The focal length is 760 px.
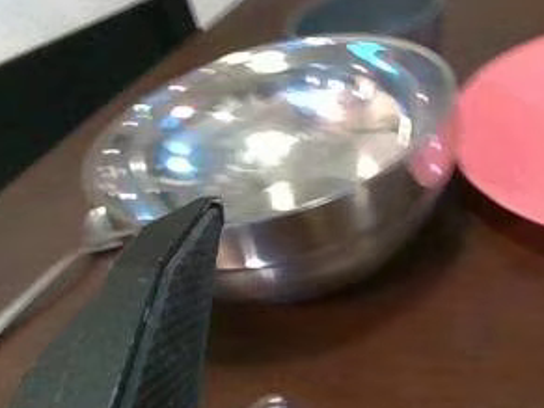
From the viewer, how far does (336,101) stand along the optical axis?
357mm

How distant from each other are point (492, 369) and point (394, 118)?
0.408ft

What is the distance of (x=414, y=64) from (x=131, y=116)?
0.447ft

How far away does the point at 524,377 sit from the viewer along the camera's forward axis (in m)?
0.253

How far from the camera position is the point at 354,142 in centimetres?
34.3

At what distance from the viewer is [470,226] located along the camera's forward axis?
32.3 cm

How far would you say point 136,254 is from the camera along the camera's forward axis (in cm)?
9.3

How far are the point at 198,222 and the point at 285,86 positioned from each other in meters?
0.276

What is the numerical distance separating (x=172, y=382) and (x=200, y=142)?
0.280m

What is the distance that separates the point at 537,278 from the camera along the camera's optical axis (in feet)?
0.937

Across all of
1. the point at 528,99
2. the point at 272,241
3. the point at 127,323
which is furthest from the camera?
the point at 528,99

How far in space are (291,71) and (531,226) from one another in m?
0.139

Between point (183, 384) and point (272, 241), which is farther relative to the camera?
point (272, 241)

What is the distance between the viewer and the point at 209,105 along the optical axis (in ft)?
1.211

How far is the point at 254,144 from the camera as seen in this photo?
0.358 m

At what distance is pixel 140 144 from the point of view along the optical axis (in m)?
0.352

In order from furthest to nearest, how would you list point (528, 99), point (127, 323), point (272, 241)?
point (528, 99) → point (272, 241) → point (127, 323)

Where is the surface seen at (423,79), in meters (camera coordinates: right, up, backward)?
(0.068, 0.056, -0.329)

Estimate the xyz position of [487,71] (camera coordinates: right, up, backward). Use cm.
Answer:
(11.8, 7.2, -39.7)

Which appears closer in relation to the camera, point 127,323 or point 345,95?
point 127,323

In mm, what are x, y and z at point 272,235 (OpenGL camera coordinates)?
(1, -11, -270)

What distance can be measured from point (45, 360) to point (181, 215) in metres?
0.029
